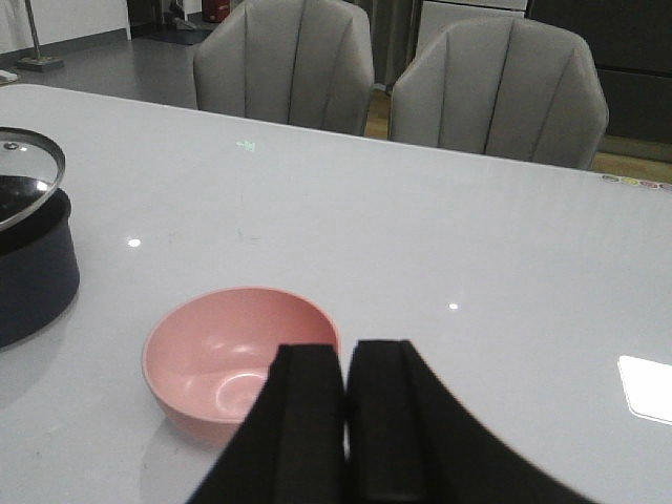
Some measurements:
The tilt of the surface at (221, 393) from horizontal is 7°.
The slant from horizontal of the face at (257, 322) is 56°.
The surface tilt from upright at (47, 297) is 2°.
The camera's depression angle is 32°.
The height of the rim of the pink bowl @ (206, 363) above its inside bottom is 0.052 m.
